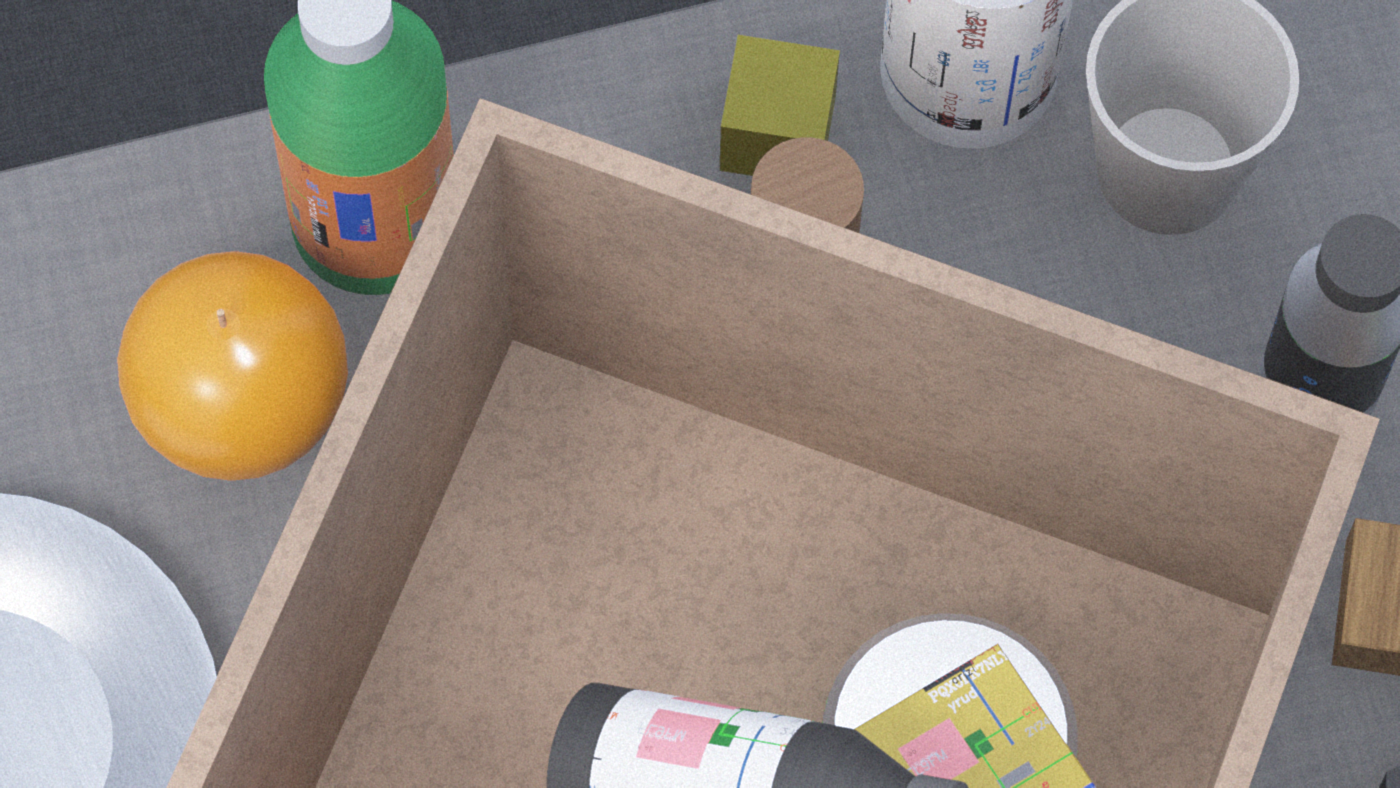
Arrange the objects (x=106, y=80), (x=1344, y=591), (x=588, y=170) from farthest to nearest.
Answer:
1. (x=106, y=80)
2. (x=1344, y=591)
3. (x=588, y=170)

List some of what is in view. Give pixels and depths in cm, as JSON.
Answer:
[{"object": "cup", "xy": [1185, 106], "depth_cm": 155.5}]

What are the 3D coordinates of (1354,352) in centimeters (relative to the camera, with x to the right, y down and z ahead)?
(21.9, -1.4, 144.4)

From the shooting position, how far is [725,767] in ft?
4.263

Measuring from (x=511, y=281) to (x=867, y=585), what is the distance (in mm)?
161

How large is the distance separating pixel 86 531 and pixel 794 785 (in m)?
0.314

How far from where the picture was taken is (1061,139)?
155.7 cm

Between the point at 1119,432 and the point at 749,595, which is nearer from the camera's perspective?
the point at 1119,432

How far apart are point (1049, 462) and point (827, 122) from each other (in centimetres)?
16.1

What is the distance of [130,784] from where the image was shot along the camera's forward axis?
1453 mm

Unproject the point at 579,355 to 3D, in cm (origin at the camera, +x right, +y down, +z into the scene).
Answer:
(-4.2, -1.3, 151.1)

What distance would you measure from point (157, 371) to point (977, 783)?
315mm

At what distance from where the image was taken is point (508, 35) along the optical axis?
2528mm

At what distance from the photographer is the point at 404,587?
1.487m

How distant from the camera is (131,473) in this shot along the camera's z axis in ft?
4.937

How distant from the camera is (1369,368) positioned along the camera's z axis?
4.784 feet

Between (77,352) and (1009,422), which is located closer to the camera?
(1009,422)

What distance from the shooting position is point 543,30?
8.300 feet
